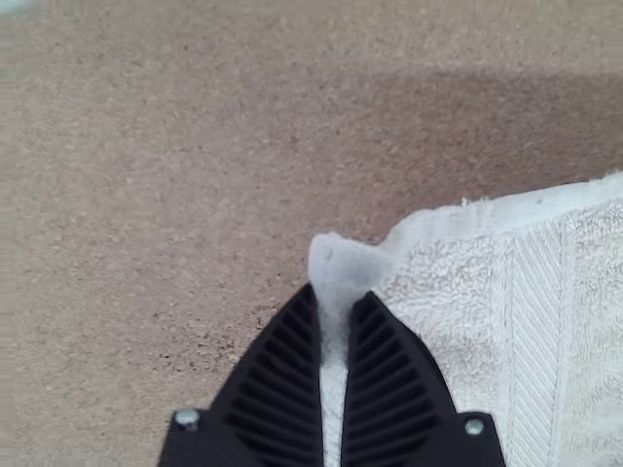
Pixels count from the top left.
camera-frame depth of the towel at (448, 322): 14.0 cm.
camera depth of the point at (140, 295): 14.9 cm.
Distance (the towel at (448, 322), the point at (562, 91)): 7.9 cm.
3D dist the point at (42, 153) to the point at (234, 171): 6.3 cm.
